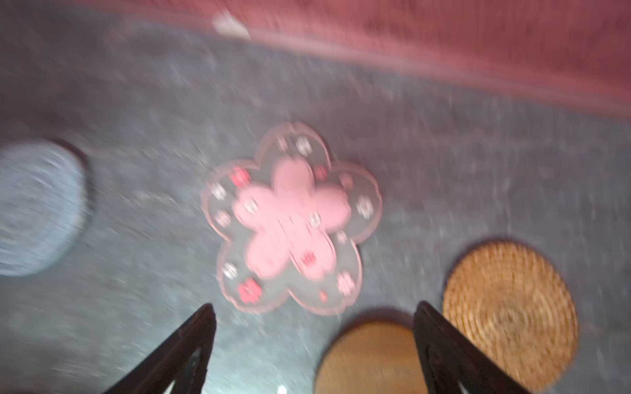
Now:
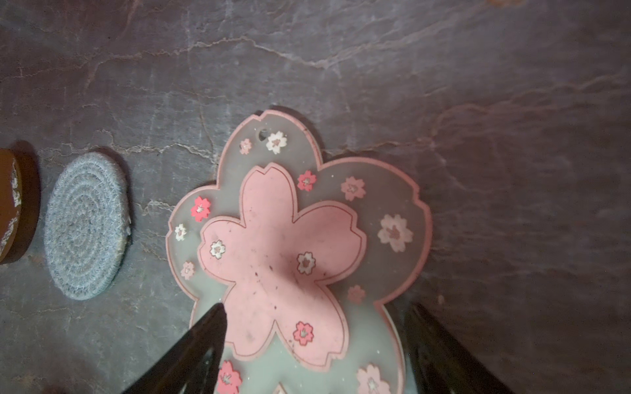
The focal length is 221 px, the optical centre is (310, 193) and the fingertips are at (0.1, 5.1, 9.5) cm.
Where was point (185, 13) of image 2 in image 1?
[172, 58]
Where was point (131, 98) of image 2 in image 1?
[112, 111]
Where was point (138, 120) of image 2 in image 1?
[120, 128]
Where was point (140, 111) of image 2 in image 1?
[122, 122]
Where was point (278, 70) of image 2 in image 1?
[252, 113]
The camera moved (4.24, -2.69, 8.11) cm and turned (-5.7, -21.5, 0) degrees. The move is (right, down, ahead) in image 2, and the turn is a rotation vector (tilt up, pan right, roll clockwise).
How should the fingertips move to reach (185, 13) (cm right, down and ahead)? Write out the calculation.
In image 1: (172, 58)
Lens distortion: small
Corrected for the turn = (172, 58) rotated by (5.7, 21.5, 0) degrees = (264, 48)
Disparity in x = 264 − 185 = 79 px
Pixels from centre = 264 − 310 = -46 px
Depth = (focal length × move right − pixels from centre × move ahead) ÷ disparity = (221 × 4.24 − (-46) × 8.11) ÷ 79 = (937.04 − (-373.06)) ÷ 79 = 1310.1 ÷ 79 = 16.6 cm
Right of the camera ≈ -9.5 cm
Down from the camera ≈ -12.6 cm
Offset = (right, down, depth) − fingertips = (-9.5, -12.6, 16.6) − (0.1, 5.1, 9.5) = (-9.6, -17.7, 7.1) cm
Between the fingers? no
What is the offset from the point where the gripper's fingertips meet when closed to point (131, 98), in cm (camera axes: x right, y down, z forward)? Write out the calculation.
In image 1: (112, 111)
Lens distortion: small
Corrected for the turn = (112, 111) rotated by (5.7, 21.5, 0) degrees = (224, 105)
Disparity in x = 224 − 131 = 93 px
Pixels from centre = 224 − 310 = -86 px
Depth = (focal length × move right − pixels from centre × move ahead) ÷ disparity = (221 × 4.24 − (-86) × 8.11) ÷ 93 = (937.04 − (-697.46)) ÷ 93 = 1634.5 ÷ 93 = 17.6 cm
Right of the camera ≈ -14.3 cm
Down from the camera ≈ -7.0 cm
Offset = (right, down, depth) − fingertips = (-14.3, -7.0, 17.6) − (0.1, 5.1, 9.5) = (-14.4, -12.1, 8.1) cm
Between the fingers? no
